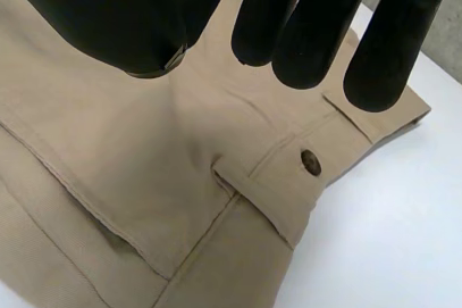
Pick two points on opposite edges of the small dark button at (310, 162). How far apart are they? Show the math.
Actual span: about 2.1 cm
Opposite edges: (304, 149), (317, 175)
Apparent span = sqrt((317 - 304)^2 + (175 - 149)^2) = 29 px
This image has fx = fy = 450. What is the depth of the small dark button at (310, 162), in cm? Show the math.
Depth = focal length * actual span / apparent span = 450 * 2.1 / 29 = 32.6 cm
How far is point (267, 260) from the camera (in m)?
0.24
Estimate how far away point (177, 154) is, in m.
0.26
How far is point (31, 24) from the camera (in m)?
0.28
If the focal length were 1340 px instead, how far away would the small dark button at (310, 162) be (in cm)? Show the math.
Depth = focal length * actual span / apparent span = 1340 * 2.1 / 29 = 97.0 cm
